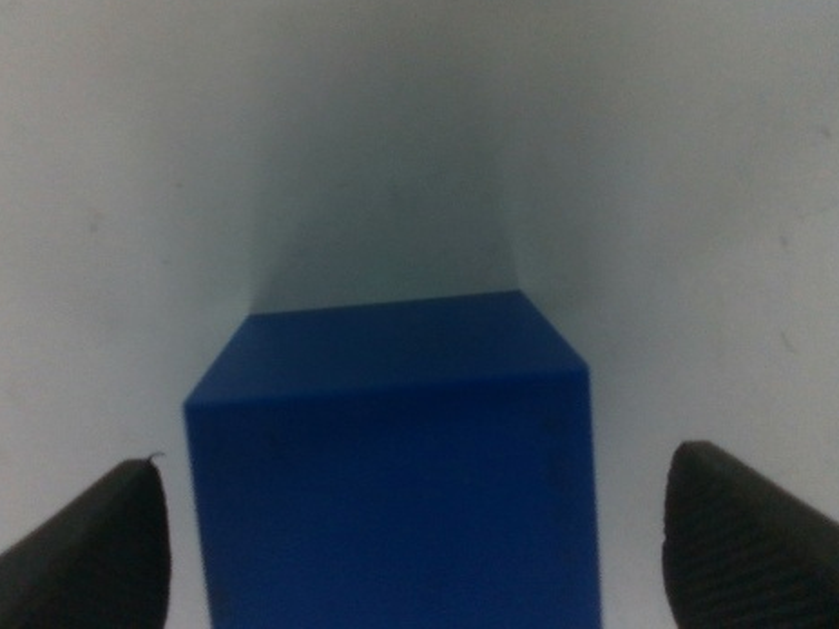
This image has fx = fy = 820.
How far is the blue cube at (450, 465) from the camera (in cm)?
10.8
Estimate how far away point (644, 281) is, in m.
0.15
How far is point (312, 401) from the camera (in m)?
0.10
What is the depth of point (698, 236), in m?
0.15
